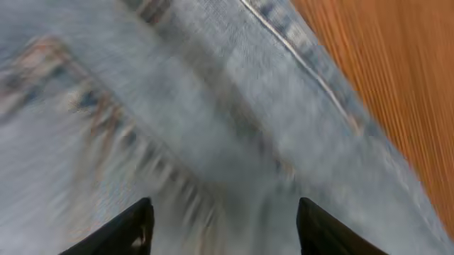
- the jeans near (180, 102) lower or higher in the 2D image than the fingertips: Higher.
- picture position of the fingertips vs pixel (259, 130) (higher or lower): Lower.
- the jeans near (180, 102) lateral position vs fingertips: Left 2.9 centimeters.
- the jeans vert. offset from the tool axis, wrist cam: Up 2.3 centimeters.
